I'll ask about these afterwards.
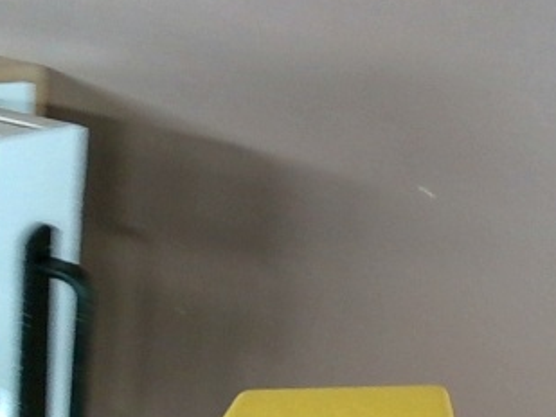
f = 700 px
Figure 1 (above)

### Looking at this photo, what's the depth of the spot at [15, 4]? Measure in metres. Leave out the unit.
0.574

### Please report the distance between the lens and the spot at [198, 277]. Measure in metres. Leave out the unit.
0.574

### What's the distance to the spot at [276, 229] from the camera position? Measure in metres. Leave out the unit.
0.542

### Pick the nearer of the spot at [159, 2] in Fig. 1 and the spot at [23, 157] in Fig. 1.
spot at [23, 157] in Fig. 1

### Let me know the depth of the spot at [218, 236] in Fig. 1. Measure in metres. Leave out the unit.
0.561

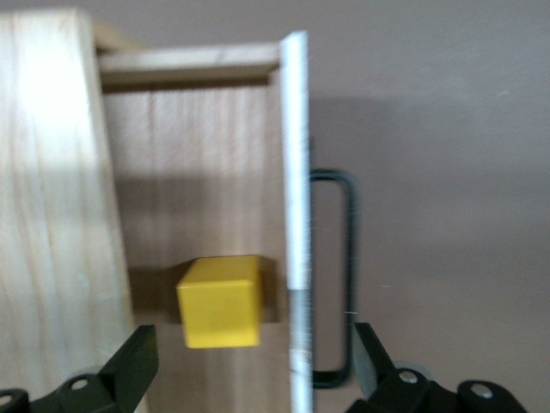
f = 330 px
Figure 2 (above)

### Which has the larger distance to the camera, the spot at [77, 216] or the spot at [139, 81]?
spot at [139, 81]

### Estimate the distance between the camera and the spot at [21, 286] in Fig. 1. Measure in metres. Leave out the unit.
0.412

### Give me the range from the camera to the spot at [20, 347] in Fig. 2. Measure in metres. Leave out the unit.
0.194

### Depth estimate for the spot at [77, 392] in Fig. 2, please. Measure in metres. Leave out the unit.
0.099

